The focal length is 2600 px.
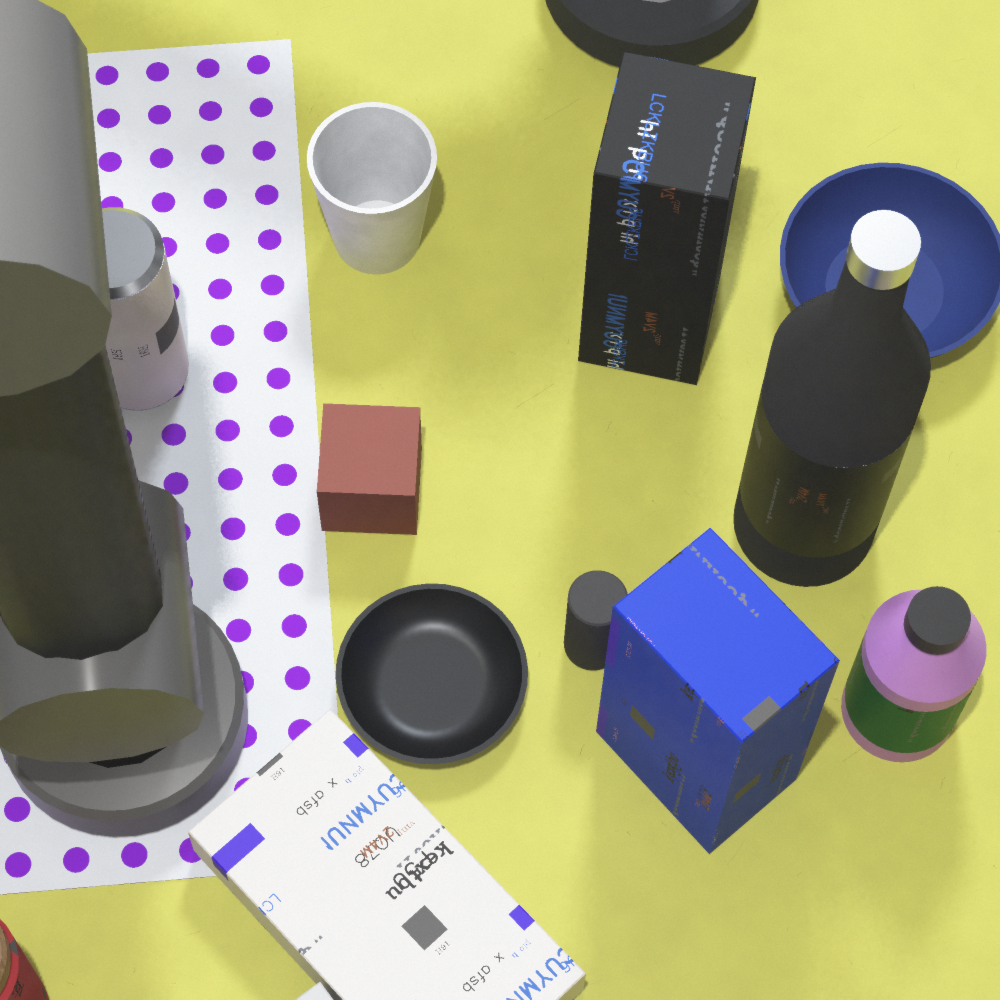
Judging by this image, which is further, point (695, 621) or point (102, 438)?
point (695, 621)

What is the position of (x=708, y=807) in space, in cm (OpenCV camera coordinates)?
(10.2, 15.0, 126.4)

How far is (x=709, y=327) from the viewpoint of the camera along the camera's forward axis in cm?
144.0

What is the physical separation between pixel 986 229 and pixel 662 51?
8.37 inches

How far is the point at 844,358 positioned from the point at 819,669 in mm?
141

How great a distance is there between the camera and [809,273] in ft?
4.732

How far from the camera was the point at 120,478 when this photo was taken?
1.043m

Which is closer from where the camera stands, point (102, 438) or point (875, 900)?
point (102, 438)

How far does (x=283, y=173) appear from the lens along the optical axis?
1.477m

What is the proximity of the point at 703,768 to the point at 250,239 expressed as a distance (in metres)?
0.429

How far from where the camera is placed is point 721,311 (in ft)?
4.740

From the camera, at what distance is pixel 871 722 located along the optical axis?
1306mm

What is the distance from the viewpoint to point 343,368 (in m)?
1.428

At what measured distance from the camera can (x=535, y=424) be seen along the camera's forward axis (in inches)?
55.70

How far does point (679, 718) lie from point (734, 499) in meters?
0.218

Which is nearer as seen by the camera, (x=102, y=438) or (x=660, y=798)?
(x=102, y=438)

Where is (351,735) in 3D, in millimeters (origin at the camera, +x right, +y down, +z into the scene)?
(-74, 118, 1302)

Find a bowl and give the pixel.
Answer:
(945, 259)

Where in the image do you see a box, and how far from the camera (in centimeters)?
[661,215], 127.1 centimeters
